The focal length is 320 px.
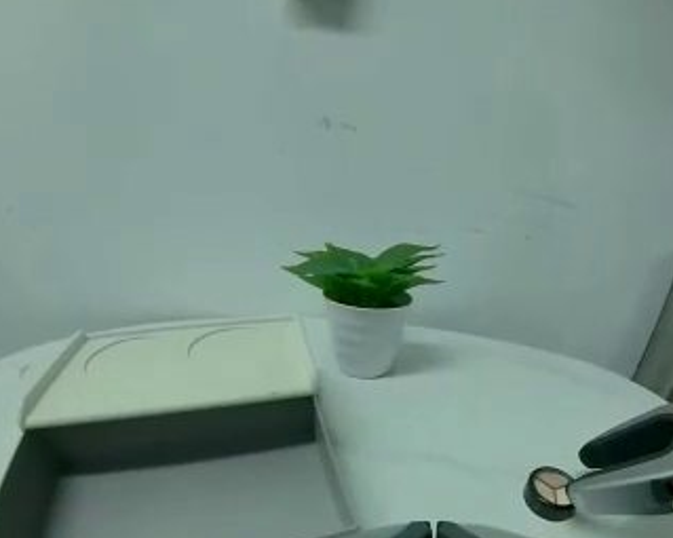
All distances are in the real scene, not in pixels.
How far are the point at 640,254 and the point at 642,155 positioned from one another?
241 mm

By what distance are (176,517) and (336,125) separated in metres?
0.513

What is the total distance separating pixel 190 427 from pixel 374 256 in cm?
39.3

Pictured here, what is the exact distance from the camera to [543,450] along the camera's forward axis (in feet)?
0.784

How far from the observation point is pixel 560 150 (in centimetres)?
51.6

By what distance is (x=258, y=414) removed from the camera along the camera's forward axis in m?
0.232

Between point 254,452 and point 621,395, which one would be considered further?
point 621,395

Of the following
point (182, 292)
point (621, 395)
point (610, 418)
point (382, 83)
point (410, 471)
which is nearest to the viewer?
point (410, 471)

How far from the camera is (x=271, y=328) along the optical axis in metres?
0.343

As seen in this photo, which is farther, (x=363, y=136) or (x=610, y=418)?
(x=363, y=136)

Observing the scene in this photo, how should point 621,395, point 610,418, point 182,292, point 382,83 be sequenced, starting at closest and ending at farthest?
point 610,418
point 621,395
point 382,83
point 182,292

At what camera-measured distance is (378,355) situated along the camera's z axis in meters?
0.363

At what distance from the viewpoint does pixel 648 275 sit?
1.911 ft

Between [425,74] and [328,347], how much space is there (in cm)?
44.5

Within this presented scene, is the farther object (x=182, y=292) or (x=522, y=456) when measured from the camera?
(x=182, y=292)

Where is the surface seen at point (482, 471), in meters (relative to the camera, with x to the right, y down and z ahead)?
(0.124, 0.178, 0.222)

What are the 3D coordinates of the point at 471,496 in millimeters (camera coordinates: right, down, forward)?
(103, 183, 197)

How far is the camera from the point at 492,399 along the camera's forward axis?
32.7cm

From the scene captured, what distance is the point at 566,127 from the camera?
50.5 centimetres

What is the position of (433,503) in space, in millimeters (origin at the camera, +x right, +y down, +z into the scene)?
(68, 181, 195)

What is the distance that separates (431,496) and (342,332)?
20.2 centimetres

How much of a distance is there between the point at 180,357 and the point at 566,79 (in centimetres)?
72.7

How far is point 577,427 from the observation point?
26.7 cm
